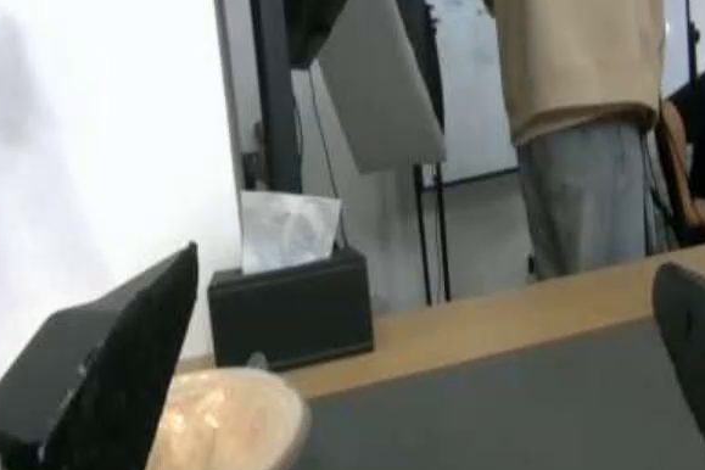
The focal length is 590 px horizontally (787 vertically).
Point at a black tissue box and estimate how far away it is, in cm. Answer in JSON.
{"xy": [300, 315], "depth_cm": 73.8}
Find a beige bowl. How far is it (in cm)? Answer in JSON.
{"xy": [234, 425], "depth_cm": 46.5}
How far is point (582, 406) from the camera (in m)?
0.531
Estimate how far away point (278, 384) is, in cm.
45.2
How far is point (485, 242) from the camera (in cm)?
318.2
